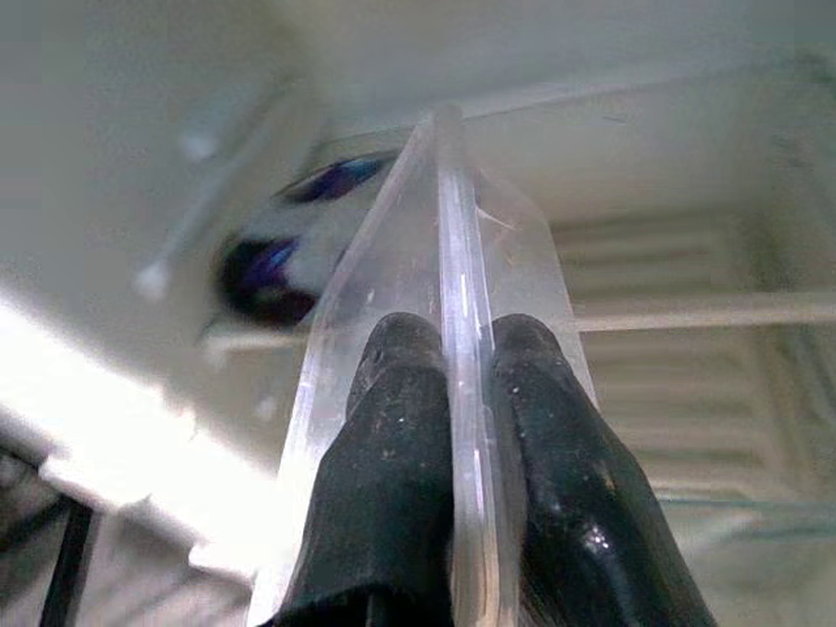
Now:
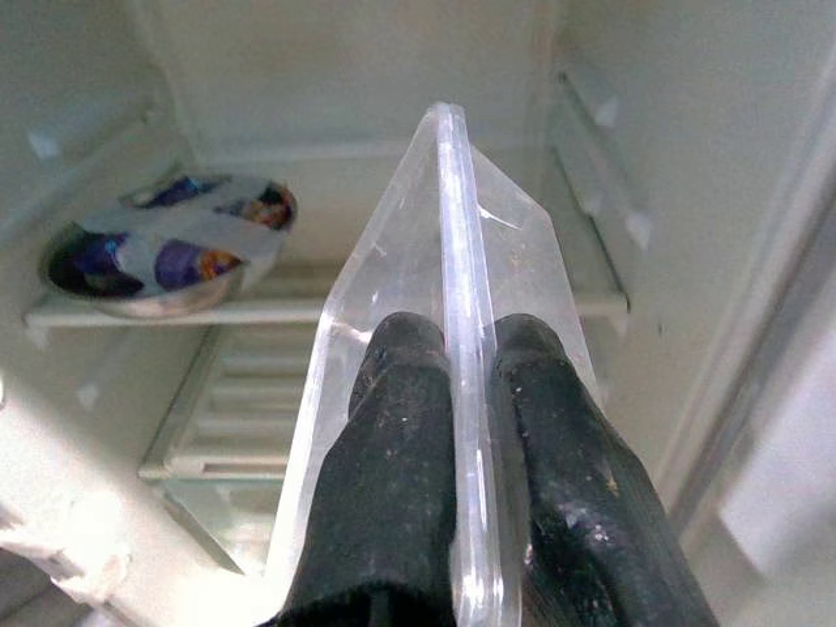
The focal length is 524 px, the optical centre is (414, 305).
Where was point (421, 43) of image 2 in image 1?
out of view
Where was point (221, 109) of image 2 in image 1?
[365, 64]
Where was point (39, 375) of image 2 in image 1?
[220, 397]
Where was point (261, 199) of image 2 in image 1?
hidden
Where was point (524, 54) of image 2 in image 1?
out of view
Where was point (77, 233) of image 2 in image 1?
[238, 238]
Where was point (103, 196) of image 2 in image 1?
[257, 188]
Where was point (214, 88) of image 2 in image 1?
[357, 39]
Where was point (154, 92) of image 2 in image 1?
[292, 55]
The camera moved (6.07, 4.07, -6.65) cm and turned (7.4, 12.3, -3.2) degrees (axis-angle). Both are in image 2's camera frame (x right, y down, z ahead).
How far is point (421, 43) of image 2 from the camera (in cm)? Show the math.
Same point in image 1: out of view, so can't triangulate
Depth: about 43.9 cm
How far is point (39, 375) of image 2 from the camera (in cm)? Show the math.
Same point in image 1: (220, 397)
Lens distortion: small
Without the rotation = (220, 397) rotated by (-7.4, -12.3, 3.2) degrees = (61, 468)
Shift in y = 468 - 375 = 93 px
Pixels from centre = 468 - 305 = 163 px
Depth = (focal length * move down - pixels from centre * move ahead) / shift = (524 * 4.07 - 163 * (-6.65)) / 93 = (2132.68 - (-1083.95)) / 93 = 3216.63 / 93 = 34.6 cm
